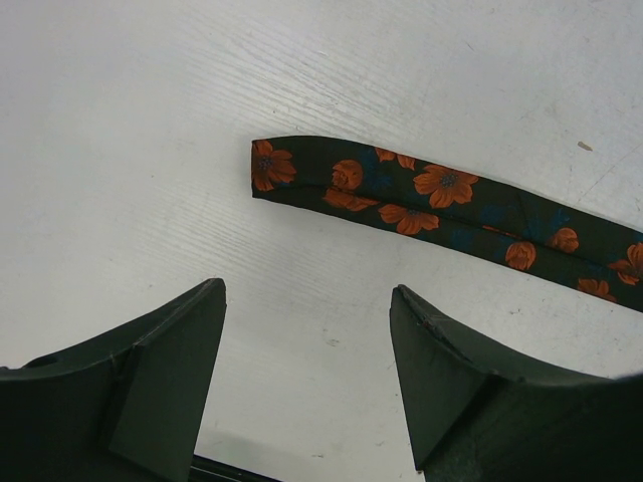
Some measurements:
> Along the gripper's pointing direction, how far is the fingertip plane from the fabric at <467, 213>? No need to be exact.
Close to 5 inches.
> Left or right: which way must the jaws travel to line up with the fabric at <467, 213>?
Looks like right.
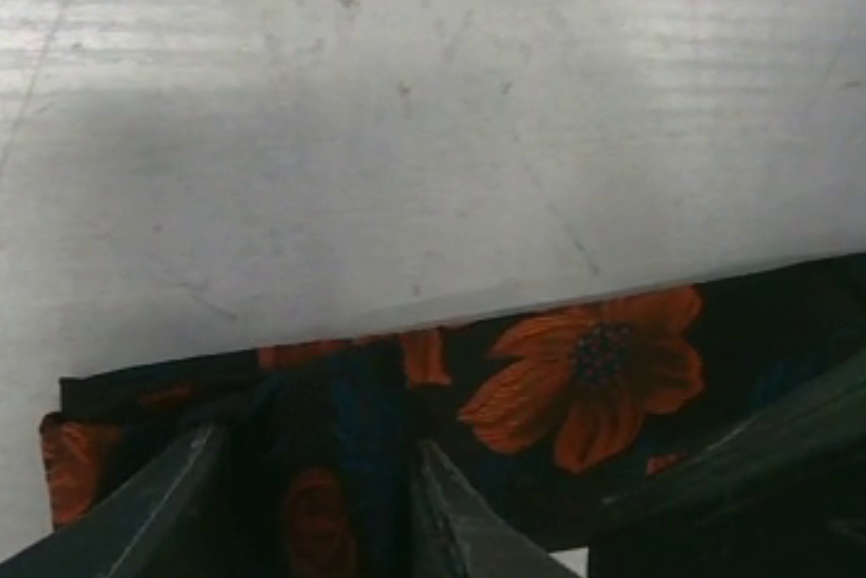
> Left or right: which way must the jaws travel to line up with the fabric at <566, 403>?
Looks like right.
